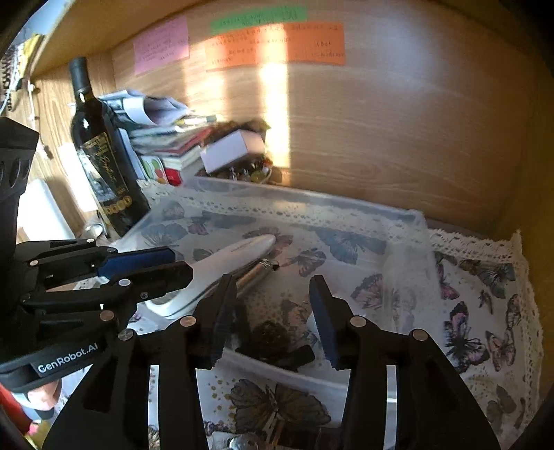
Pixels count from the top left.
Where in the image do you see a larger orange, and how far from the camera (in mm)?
I don't see a larger orange.
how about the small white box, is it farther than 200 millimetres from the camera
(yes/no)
Yes
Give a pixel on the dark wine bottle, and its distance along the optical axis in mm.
<103, 159>, 201 millimetres
